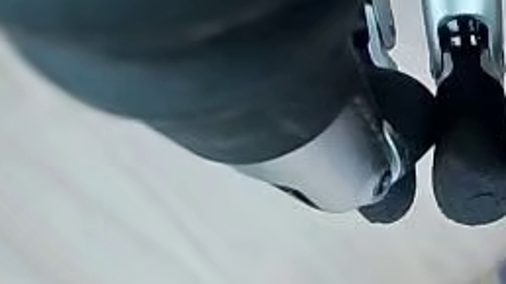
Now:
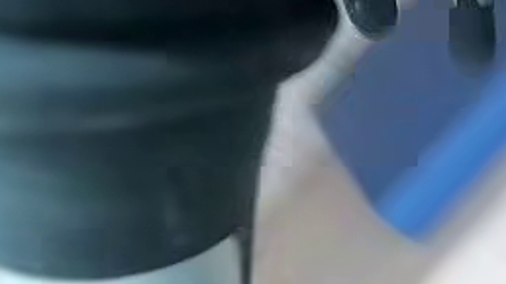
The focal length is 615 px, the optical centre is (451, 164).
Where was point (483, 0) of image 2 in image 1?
moved
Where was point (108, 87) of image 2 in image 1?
on the gripper
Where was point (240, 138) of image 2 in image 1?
on the gripper
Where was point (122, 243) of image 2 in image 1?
on the gripper
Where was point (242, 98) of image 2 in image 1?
on the gripper
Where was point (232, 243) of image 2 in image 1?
on the gripper
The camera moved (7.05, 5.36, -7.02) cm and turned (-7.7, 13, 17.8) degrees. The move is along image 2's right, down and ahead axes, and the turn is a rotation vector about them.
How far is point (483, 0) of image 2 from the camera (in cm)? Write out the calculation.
Match in image 1: it moved, so can't triangulate
Estimated depth ≈ 16.8 cm
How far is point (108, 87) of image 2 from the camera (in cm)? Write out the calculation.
Match in image 1: it moves with the camera, so can't triangulate
Estimated depth ≈ 5.3 cm
